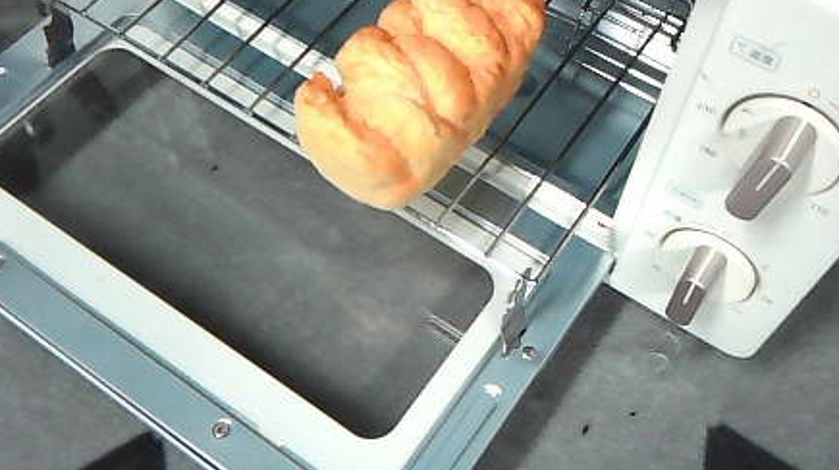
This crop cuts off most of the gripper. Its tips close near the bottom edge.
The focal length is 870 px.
Q1. Left or right of the gripper: the oven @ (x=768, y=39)?
A1. Right.

Q2. In end-effector terms, how much left/right and up/down until the tool tip points at the bread in millimeters?
A2. Left: 1 mm, up: 21 mm.

Q3. At what distance from the camera does the oven appear in millimeters?
A3. About 225 mm.

Q4. how far in front of the tool tip is the bread, along the approach
In millimeters, please.
A4. About 201 mm.

